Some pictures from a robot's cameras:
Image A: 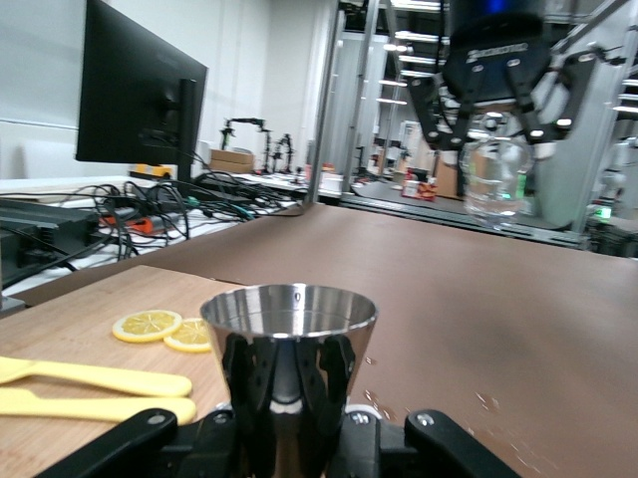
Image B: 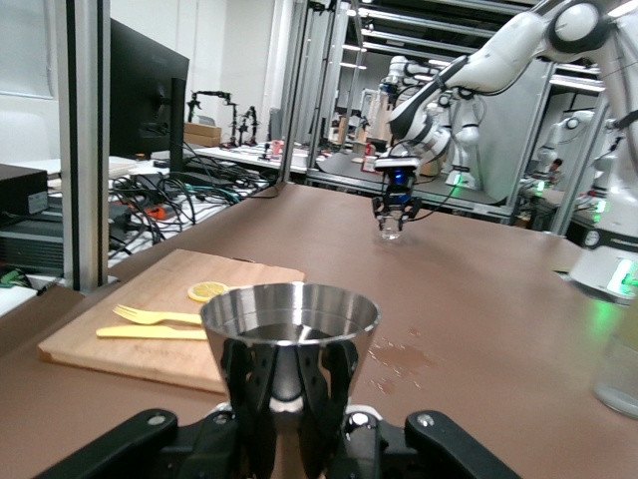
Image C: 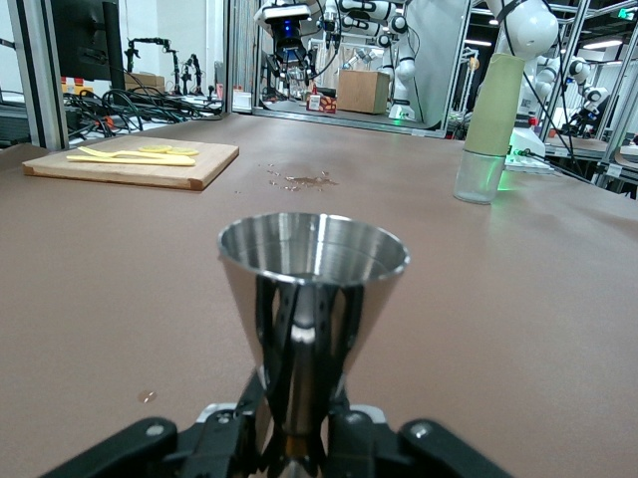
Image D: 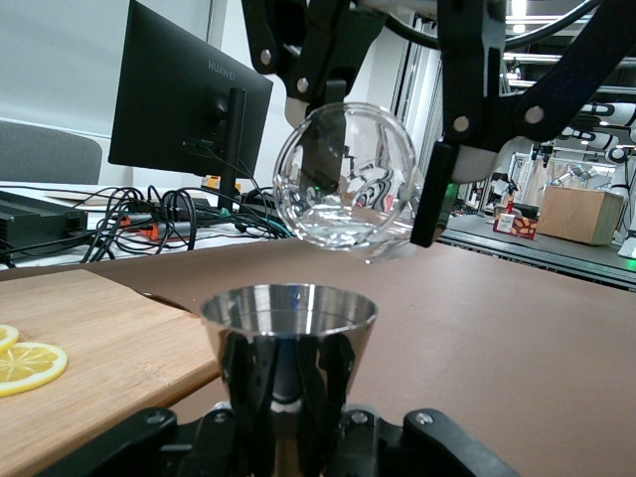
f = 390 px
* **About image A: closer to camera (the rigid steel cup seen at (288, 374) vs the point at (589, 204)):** The rigid steel cup seen at (288, 374).
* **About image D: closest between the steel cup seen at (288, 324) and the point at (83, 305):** The steel cup seen at (288, 324).
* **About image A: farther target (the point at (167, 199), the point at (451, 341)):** The point at (167, 199).
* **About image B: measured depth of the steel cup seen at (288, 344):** 81 mm.
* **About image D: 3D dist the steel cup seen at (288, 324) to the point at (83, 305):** 298 mm.
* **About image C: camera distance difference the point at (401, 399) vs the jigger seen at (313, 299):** 133 mm.
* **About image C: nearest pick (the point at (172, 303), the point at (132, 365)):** The point at (132, 365).
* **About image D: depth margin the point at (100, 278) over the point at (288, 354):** 335 mm.
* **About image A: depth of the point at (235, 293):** 132 mm.
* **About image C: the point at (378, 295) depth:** 84 mm.
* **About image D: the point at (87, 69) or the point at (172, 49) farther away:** The point at (87, 69).
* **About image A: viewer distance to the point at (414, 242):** 1028 mm.
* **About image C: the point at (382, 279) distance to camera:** 81 mm.
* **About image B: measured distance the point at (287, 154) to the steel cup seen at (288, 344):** 1628 mm.
